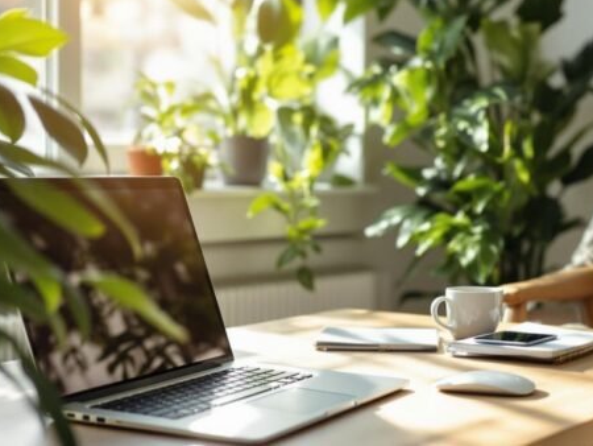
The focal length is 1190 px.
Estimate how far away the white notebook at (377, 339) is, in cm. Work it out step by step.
Edge pixels: (317, 338), (440, 340)
Actual size across the view ≈ 19.1 cm
Size in the image = √((440 - 317)² + (340 - 338)²) = 123 px
Distance = focal length × actual size / size in the image = 1190 × 19.1 / 123 = 184.8 cm
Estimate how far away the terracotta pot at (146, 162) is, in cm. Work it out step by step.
Edge pixels: (127, 161), (161, 161)
Actual size across the view ≈ 9.4 cm
Size in the image = 161 - 127 = 34 px
Distance = focal length × actual size / size in the image = 1190 × 9.4 / 34 = 329.0 cm
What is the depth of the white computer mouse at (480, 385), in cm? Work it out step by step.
Edge pixels: (435, 383), (536, 389)
Actual size across the view ≈ 12.4 cm
Size in the image = √((536 - 435)² + (389 - 383)²) = 101 px
Distance = focal length × actual size / size in the image = 1190 × 12.4 / 101 = 146.1 cm
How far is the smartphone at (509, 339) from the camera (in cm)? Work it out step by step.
Edge pixels: (476, 336), (554, 340)
Actual size across the view ≈ 11.7 cm
Size in the image = √((554 - 476)² + (340 - 336)²) = 78 px
Distance = focal length × actual size / size in the image = 1190 × 11.7 / 78 = 178.5 cm
